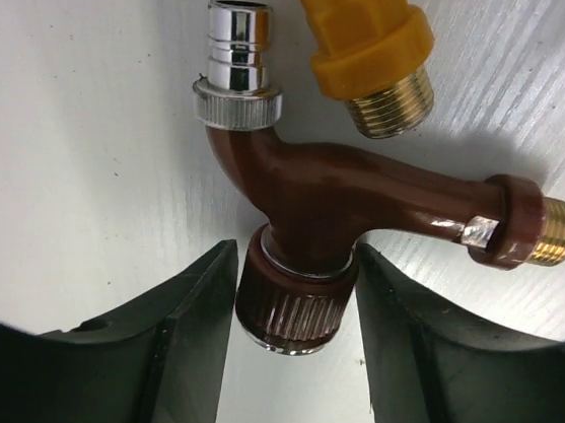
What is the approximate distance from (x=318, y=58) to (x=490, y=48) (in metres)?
0.045

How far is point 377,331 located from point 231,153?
2.42 inches

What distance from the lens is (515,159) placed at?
0.378ft

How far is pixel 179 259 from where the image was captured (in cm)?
16.8

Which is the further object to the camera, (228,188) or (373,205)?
(228,188)

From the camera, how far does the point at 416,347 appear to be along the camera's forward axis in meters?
0.073

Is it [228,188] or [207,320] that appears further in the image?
[228,188]

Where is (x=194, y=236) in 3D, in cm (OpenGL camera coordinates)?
(-3.5, -1.0, -15.8)

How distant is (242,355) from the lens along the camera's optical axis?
211 millimetres

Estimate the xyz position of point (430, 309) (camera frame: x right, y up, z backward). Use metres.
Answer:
(0.033, -0.022, -0.086)

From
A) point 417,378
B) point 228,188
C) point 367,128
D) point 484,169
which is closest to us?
point 417,378

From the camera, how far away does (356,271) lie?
12.6 cm

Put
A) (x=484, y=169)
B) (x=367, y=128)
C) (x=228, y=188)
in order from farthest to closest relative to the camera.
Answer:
(x=228, y=188), (x=484, y=169), (x=367, y=128)

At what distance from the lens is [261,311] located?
0.121 metres

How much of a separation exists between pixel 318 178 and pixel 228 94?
0.031 meters

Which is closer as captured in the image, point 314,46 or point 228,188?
point 314,46

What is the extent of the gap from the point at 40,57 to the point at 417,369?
13.1 centimetres

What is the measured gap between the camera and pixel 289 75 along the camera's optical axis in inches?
4.31

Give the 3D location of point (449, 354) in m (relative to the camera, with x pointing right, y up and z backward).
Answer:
(0.024, -0.021, -0.057)

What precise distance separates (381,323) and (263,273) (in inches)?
1.43

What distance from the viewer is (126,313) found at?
8.3cm

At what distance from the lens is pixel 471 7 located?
92 mm

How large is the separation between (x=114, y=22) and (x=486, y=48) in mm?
99
